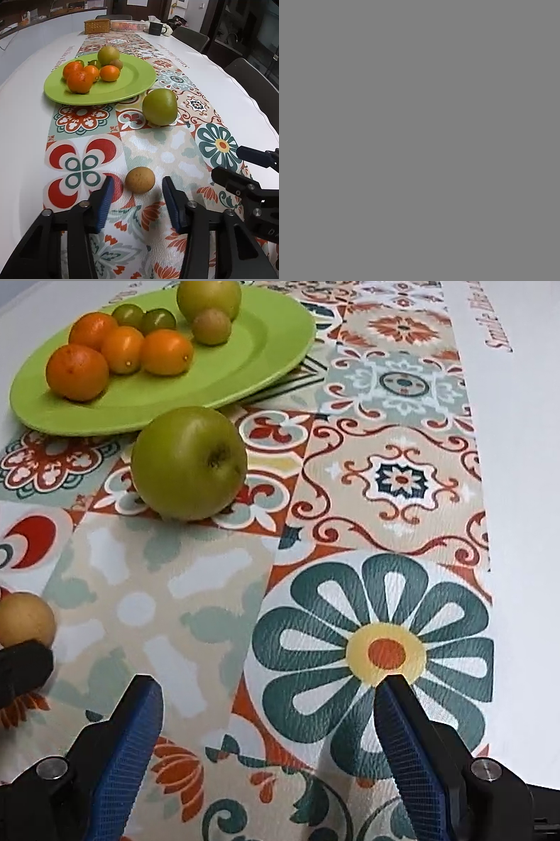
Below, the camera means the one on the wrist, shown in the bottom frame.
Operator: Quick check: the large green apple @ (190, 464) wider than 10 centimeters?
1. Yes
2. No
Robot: 2.
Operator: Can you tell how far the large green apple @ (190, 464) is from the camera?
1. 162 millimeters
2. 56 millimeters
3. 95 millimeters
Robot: 1.
